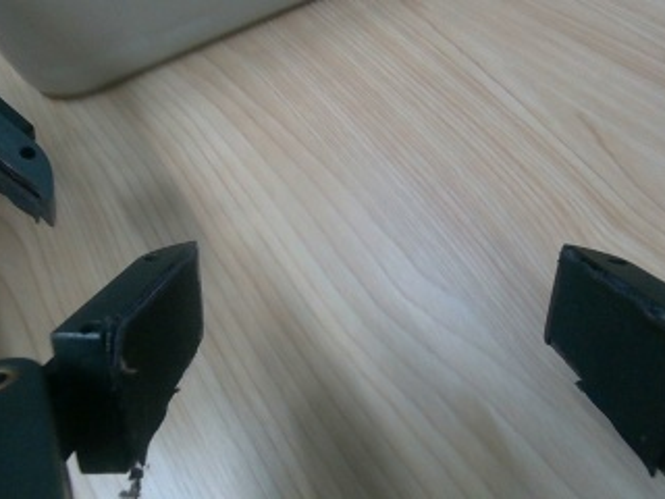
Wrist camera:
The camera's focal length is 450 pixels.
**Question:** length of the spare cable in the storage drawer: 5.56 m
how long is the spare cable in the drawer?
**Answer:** The spare cable is 5.56 m long.

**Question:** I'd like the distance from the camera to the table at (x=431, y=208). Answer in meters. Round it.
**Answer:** 0.16 meters

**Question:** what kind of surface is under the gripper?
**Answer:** It's a light wood-look tabletop.

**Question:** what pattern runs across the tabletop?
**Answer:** It has a streaky wood grain pattern.

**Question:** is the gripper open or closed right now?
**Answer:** It's open, with a wide gap between the two jaws.

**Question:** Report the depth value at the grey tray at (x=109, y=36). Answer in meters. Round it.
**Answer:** 0.20 meters

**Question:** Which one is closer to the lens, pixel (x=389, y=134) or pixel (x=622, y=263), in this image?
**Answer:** pixel (x=622, y=263)

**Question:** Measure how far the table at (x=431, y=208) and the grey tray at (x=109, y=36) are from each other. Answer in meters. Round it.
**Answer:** 0.16 meters

